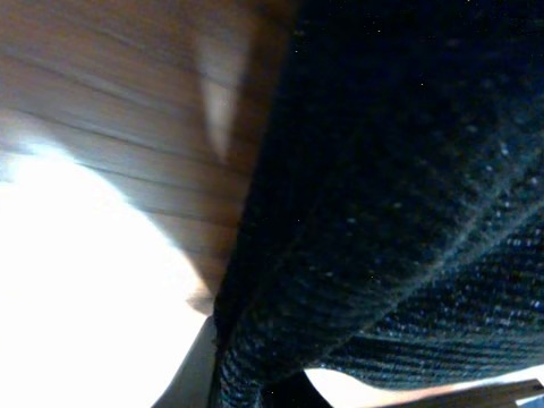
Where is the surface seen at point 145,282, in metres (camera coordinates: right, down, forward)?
(-0.031, 0.019, 0.088)

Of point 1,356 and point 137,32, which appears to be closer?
point 137,32

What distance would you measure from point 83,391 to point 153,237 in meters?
0.092

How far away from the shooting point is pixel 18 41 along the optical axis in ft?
0.138

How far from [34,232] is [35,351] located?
5.4cm

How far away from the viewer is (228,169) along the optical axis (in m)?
0.069

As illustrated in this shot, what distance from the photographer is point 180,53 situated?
5.0 cm

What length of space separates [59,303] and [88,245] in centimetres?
2.4

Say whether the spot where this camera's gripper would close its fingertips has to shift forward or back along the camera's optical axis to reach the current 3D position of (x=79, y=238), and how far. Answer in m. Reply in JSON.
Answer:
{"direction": "back", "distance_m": 0.025}

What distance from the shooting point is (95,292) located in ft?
0.280

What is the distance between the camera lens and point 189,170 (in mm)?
66

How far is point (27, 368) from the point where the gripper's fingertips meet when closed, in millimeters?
67

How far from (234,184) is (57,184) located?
0.104 feet

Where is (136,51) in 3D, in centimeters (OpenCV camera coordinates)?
(-1.8, -2.0, 4.7)

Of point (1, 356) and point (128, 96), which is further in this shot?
point (1, 356)

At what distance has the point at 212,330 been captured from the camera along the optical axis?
0.083 meters

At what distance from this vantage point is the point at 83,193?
62mm

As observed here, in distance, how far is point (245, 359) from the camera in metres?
0.075

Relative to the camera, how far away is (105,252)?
7.6 centimetres

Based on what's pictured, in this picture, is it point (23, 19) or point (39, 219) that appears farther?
point (39, 219)

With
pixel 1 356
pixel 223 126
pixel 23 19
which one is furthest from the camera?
pixel 1 356

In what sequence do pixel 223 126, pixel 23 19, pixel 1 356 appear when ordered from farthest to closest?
pixel 1 356, pixel 223 126, pixel 23 19

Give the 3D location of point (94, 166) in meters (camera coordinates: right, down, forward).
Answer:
(-0.030, -0.006, 0.059)

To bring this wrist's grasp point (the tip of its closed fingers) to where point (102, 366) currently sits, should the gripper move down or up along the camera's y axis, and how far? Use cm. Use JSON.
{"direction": "down", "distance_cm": 2.0}

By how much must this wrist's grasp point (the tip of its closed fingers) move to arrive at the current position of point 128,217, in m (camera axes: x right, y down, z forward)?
(-0.019, -0.031, -0.025)

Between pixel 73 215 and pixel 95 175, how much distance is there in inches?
0.44

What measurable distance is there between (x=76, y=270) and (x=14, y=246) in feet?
0.046
